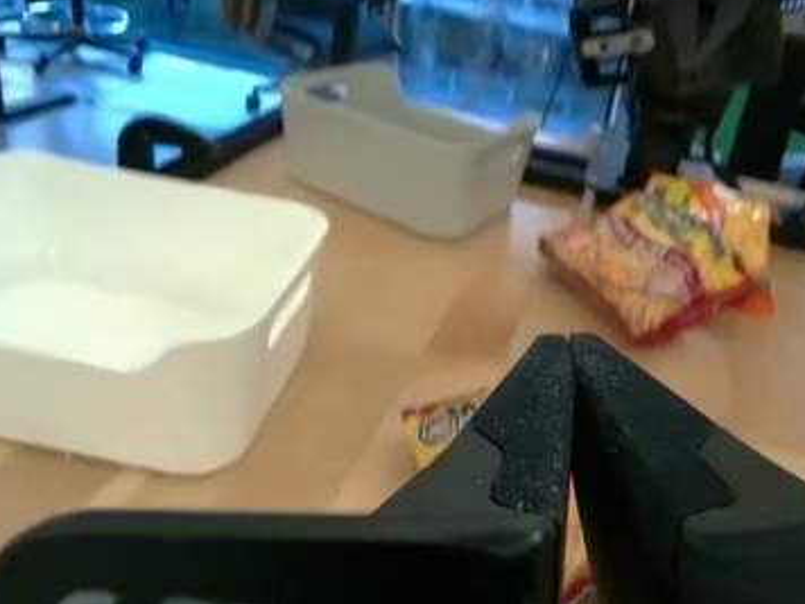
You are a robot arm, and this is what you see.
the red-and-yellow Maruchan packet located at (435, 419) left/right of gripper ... Left.
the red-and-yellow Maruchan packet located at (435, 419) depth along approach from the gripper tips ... 8.0 in.
